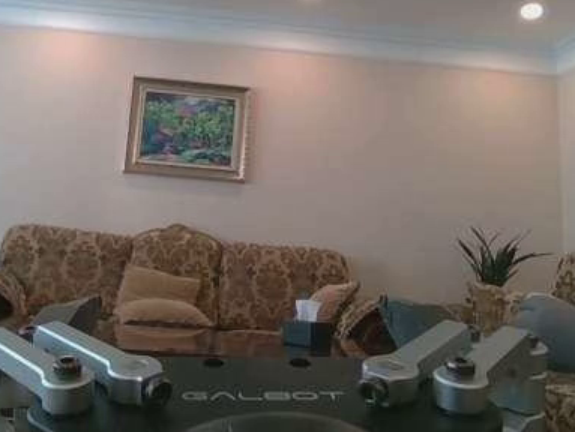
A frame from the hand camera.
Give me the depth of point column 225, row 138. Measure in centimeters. roughly 379.9 centimeters
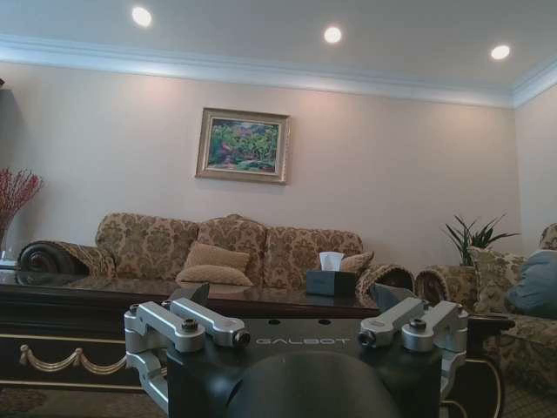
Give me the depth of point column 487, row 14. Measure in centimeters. roughly 243.0 centimeters
